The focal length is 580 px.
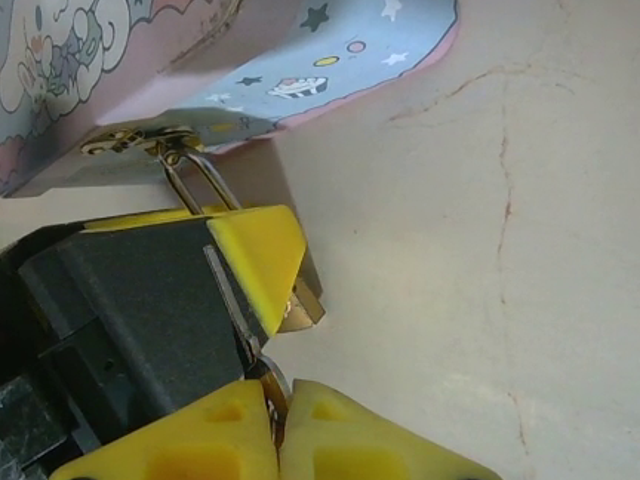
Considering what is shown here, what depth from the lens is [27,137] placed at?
18.6cm

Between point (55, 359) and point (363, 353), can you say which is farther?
point (363, 353)

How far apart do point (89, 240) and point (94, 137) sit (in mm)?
38

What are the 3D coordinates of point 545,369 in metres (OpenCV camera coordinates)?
(0.054, 0.031, 0.147)

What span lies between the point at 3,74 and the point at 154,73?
11.3 cm

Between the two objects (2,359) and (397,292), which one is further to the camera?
(397,292)

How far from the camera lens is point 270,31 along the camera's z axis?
11.4 cm

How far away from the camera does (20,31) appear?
0.603 ft

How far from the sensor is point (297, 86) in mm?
155

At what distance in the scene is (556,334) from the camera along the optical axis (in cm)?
14.5

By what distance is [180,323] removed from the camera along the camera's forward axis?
5.57 inches

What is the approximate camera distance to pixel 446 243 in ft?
0.535

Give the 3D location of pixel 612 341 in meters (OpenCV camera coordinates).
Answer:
(0.065, 0.022, 0.136)

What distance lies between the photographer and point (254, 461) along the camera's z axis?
6.8 cm

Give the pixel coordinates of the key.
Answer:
(273, 380)

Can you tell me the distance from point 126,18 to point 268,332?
0.086 metres

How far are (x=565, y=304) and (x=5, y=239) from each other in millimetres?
447
